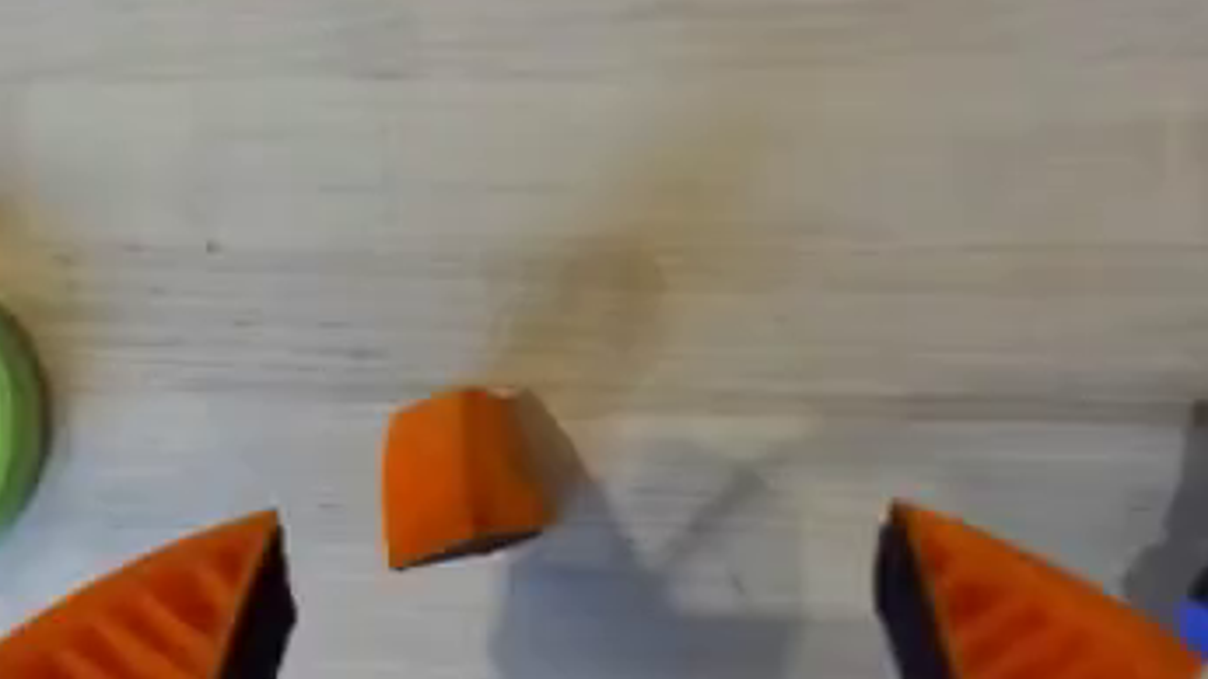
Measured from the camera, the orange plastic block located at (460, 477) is 27.4 cm away.
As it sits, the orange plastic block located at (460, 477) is 8.8 cm tall.
